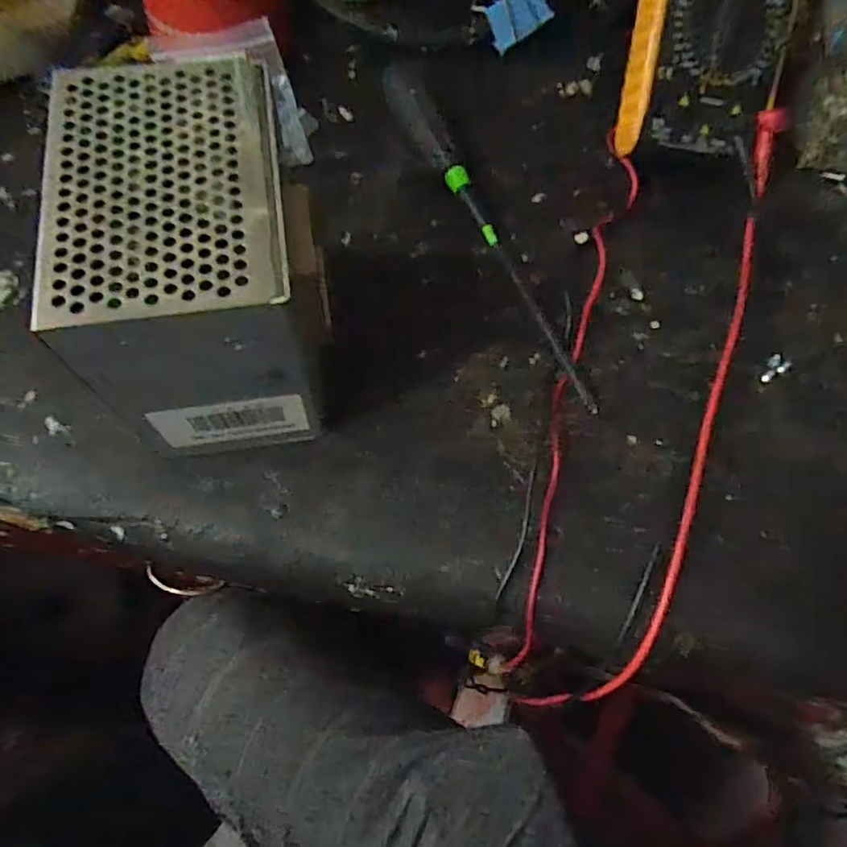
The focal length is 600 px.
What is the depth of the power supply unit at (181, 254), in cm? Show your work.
Edges: (179, 59), (179, 453)
Physical size across the line of sight ~ 15.9 cm
Apparent size = 453 - 59 = 394 px
Distance from the camera = focal length * physical size / apparent size = 600 * 15.9 / 394 = 24.2 cm
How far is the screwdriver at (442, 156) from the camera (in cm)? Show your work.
Edges: (403, 64), (588, 411)
Physical size across the line of sight ~ 20.9 cm
Apparent size = sqrt((588 - 403)**2 + (411 - 64)**2) = 393 px
Distance from the camera = focal length * physical size / apparent size = 600 * 20.9 / 393 = 31.9 cm
